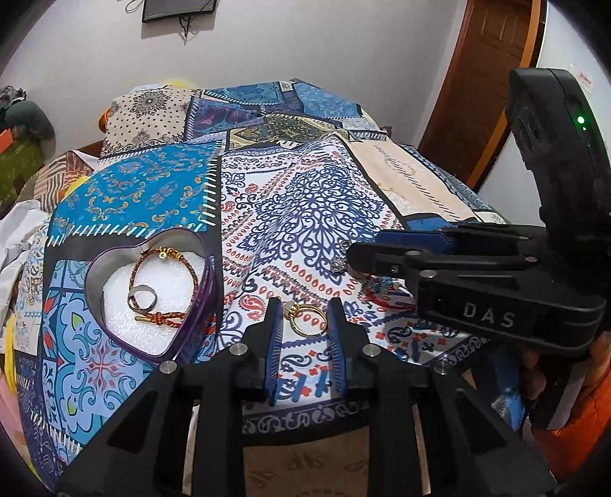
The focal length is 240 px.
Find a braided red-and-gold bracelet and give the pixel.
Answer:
[164, 283]

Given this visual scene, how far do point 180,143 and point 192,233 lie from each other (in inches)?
11.46

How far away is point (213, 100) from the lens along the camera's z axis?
1.735 feet

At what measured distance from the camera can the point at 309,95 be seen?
0.65m

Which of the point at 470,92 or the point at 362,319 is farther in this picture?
the point at 470,92

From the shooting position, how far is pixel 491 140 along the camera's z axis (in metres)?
0.83

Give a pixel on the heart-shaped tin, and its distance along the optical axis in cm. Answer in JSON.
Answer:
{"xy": [153, 302], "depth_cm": 12.4}

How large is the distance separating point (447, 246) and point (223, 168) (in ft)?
0.81

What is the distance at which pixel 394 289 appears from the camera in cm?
14.2

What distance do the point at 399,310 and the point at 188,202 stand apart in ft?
0.71

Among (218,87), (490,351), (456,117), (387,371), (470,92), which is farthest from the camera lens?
(456,117)

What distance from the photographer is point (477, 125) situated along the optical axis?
4.092ft

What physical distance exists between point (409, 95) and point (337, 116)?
153.2 centimetres

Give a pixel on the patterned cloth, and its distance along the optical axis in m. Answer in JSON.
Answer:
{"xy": [306, 214], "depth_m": 0.177}

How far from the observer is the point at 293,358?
4.09 inches

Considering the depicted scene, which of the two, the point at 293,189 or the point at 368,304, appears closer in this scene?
the point at 368,304

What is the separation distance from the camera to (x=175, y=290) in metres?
0.14

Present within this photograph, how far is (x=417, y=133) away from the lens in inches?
76.54

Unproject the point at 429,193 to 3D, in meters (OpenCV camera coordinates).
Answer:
(0.166, -0.072, 0.283)

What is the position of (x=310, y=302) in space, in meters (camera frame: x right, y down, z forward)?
(0.002, 0.032, 0.133)

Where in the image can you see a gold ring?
(307,315)
